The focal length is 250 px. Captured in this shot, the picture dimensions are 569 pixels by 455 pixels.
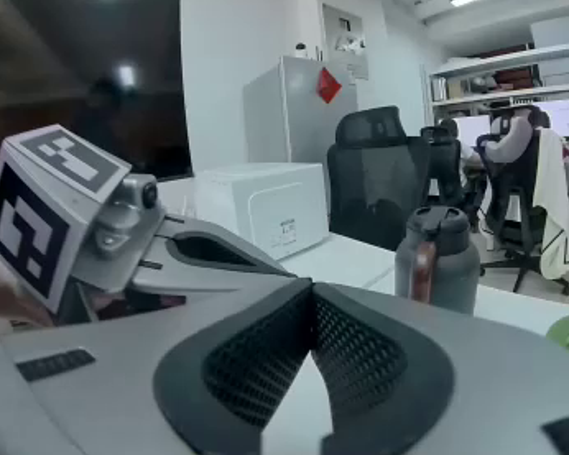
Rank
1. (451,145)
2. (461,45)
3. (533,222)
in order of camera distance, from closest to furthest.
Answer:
1. (533,222)
2. (451,145)
3. (461,45)

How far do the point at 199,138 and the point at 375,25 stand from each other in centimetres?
184.6

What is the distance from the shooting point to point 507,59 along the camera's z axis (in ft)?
5.312

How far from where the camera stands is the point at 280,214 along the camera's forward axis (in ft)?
2.253

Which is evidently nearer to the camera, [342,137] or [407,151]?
[407,151]

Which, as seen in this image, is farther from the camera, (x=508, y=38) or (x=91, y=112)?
(x=508, y=38)

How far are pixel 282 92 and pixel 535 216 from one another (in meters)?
1.548

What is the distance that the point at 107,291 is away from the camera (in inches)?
4.88

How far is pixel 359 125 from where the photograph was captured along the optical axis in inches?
40.67

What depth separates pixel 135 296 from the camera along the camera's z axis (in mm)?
137

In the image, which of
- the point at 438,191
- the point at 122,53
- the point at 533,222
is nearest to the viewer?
the point at 122,53

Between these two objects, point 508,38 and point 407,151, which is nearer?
point 407,151

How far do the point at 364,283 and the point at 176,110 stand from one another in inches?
30.74

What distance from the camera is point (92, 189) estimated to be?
124mm

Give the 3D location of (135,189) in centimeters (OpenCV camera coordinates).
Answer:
(-10.1, -2.1, 15.7)

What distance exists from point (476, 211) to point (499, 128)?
54.41 inches

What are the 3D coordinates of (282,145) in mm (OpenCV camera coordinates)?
(-18, -406, 1191)

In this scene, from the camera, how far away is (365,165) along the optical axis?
1.064 metres

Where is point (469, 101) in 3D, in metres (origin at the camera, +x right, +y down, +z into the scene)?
(2.184, -1.384, 2.166)

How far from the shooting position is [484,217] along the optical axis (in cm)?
137.9

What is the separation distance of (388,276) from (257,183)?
404mm

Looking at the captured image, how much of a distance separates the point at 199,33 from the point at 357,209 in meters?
1.437

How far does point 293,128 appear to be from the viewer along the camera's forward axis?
1118 mm
